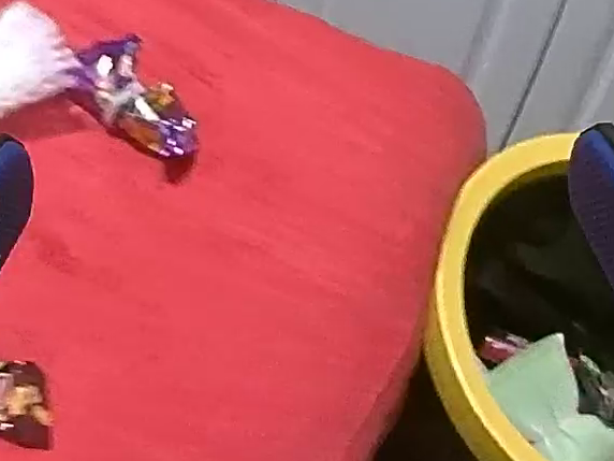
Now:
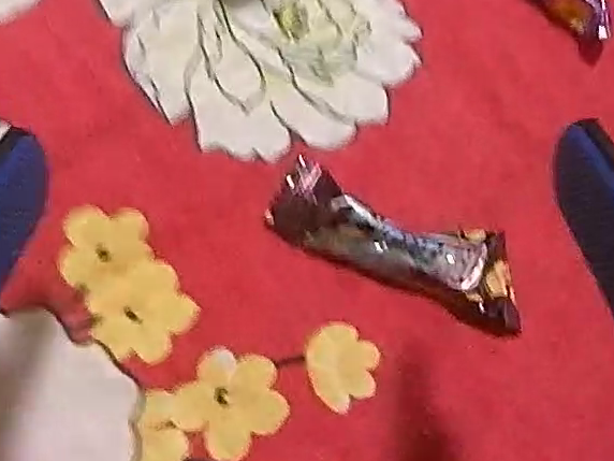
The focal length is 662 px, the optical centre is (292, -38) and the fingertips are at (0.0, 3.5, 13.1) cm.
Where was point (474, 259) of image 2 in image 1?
out of view
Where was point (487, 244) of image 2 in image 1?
[8, 372]
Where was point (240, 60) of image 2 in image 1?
out of view
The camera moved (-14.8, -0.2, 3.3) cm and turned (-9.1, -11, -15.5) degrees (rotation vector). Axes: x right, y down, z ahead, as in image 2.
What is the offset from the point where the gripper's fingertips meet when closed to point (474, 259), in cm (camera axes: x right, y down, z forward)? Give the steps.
Match in image 1: out of view, so can't triangulate
Depth ≈ 17.4 cm
Right of the camera ≈ 5.3 cm
Down from the camera ≈ 8.7 cm
Offset = (right, down, depth) - fingertips = (5.3, 8.7, 17.4) - (0.0, 3.5, 13.1) = (5.3, 5.2, 4.3) cm
Would closing now pinch that exact spot? no
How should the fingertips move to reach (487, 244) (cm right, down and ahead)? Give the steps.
Match in image 1: (8, 372)
Lens distortion: too large to triangulate
Depth ≈ 17.8 cm
Right of the camera ≈ 5.8 cm
Down from the camera ≈ 8.4 cm
Offset = (right, down, depth) - fingertips = (5.8, 8.4, 17.8) - (0.0, 3.5, 13.1) = (5.8, 4.9, 4.7) cm
Would closing now pinch that exact spot? no
